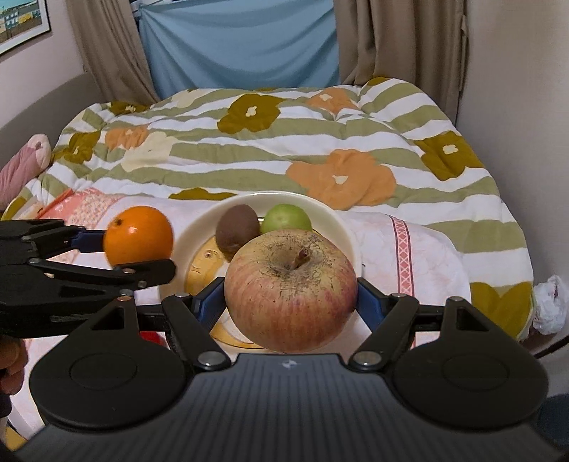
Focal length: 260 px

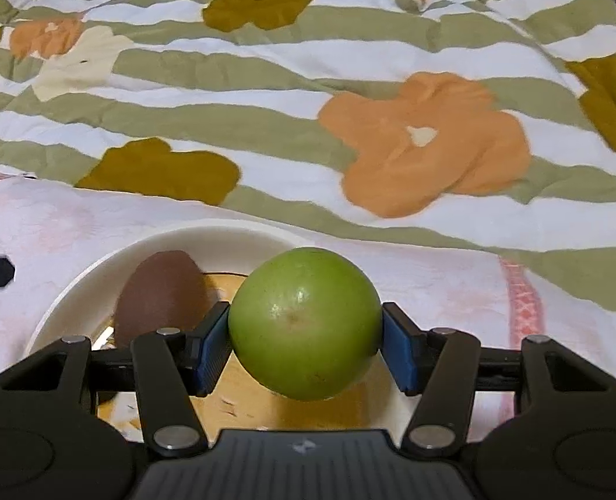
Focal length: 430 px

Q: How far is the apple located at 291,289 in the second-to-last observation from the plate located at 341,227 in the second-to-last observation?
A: Between the apple located at 291,289 in the second-to-last observation and the plate located at 341,227 in the second-to-last observation, the distance is 170 mm.
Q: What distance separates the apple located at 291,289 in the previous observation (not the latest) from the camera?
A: The apple located at 291,289 in the previous observation (not the latest) appears at a camera distance of 105 mm.
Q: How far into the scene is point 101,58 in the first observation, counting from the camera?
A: The range from the camera to point 101,58 in the first observation is 1082 mm.
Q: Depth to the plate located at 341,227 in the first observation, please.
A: Looking through the camera, the plate located at 341,227 in the first observation is about 266 mm away.
